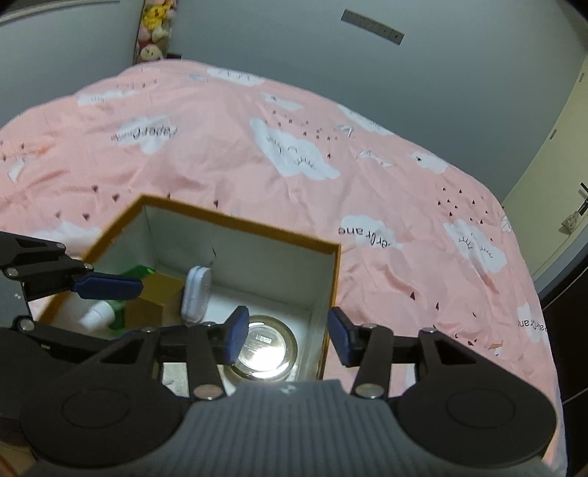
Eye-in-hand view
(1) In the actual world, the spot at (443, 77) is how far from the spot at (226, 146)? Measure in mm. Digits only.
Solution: 1813
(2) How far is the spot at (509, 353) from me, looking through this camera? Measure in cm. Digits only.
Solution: 40.0
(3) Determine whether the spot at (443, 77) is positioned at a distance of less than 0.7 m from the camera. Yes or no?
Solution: No.
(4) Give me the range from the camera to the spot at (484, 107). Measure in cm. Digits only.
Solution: 146.0
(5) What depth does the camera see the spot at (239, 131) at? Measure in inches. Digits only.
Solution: 20.5
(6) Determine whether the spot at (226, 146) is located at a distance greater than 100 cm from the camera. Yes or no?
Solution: No.
